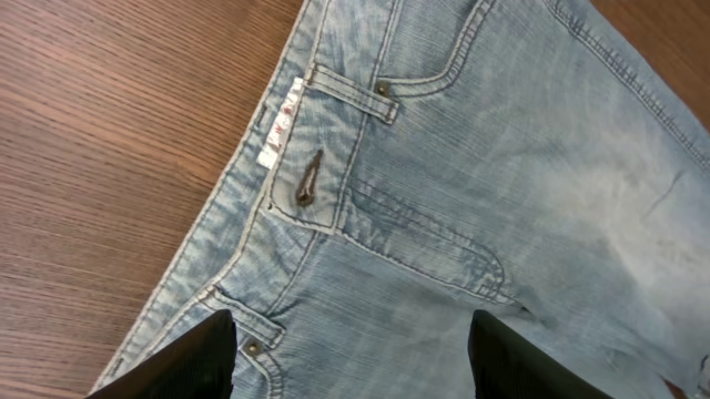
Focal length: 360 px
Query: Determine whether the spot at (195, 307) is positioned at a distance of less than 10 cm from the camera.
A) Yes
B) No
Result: B)
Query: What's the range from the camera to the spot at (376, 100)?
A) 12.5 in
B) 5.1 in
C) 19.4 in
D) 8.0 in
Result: D)
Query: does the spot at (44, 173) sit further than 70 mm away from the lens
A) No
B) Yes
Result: B)
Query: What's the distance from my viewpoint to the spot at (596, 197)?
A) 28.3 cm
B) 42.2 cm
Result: A)
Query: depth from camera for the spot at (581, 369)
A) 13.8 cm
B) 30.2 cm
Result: B)
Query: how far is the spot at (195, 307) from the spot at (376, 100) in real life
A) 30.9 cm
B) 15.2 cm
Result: B)
